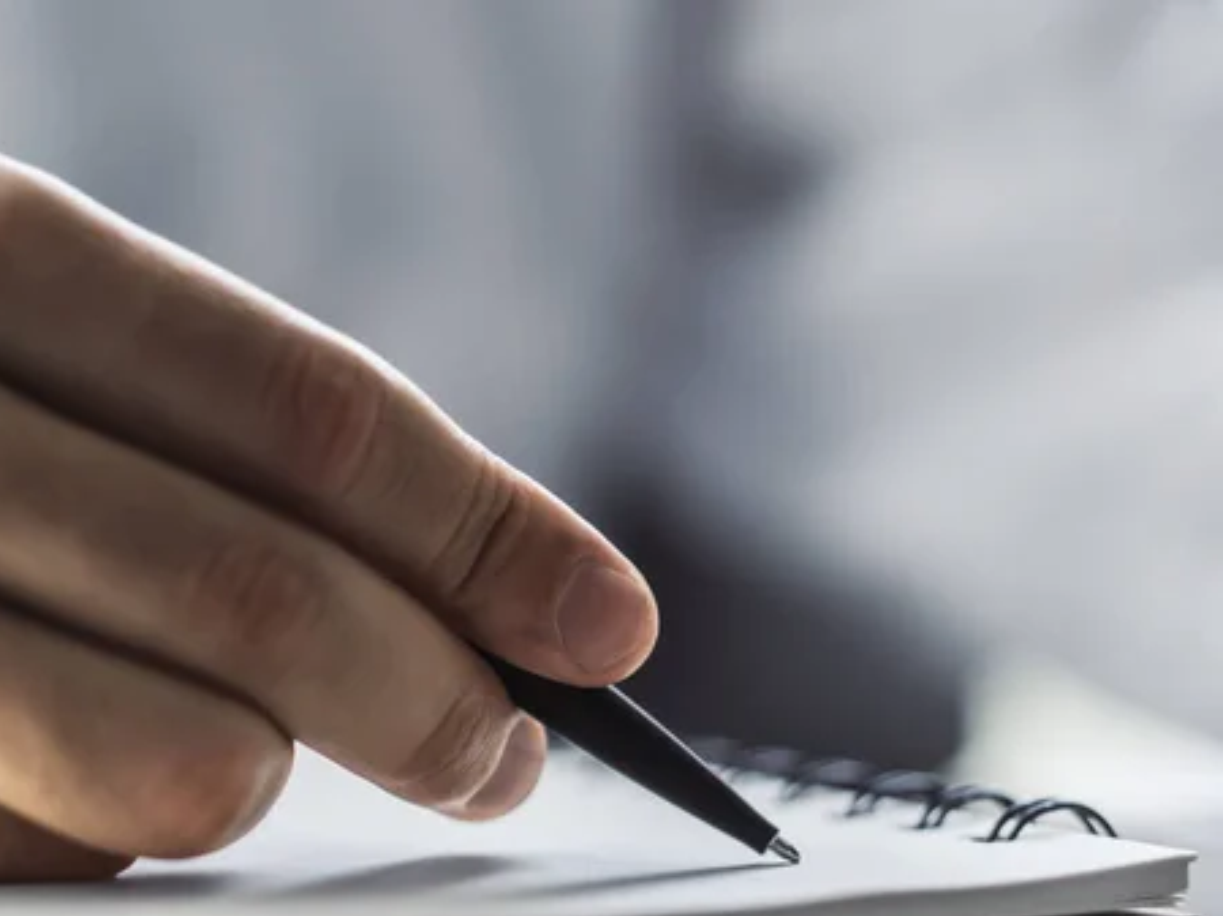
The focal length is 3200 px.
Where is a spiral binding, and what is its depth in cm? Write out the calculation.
Pixel: (890, 786)
Endpoints: (688, 743), (1112, 830)
Size in the image = √((1112 - 688)² + (830 - 743)²) = 433 px
Real size ≈ 6.0 cm
Depth = focal length · real size / size in the image = 3200 · 6.0 / 433 = 44.3 cm
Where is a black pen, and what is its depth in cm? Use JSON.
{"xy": [528, 691], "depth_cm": 33.5}
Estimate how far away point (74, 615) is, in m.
0.315
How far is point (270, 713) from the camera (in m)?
0.323
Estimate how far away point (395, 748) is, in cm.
32.8
